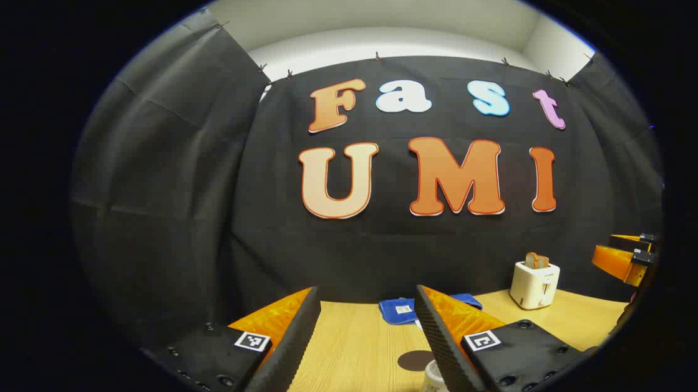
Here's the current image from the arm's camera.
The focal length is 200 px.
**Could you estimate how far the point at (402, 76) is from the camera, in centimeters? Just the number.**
75.4

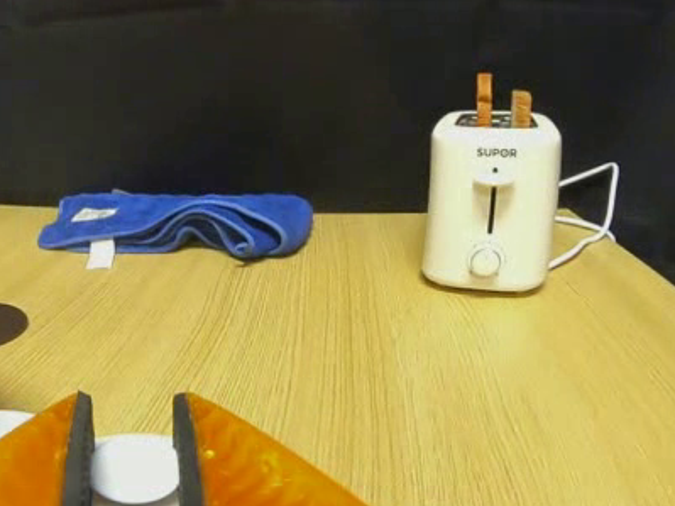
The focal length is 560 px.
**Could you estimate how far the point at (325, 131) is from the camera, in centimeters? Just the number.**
64.1

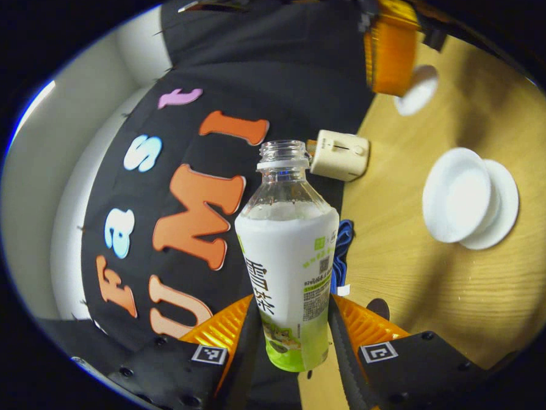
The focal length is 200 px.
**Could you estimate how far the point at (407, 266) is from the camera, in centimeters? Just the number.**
21.0

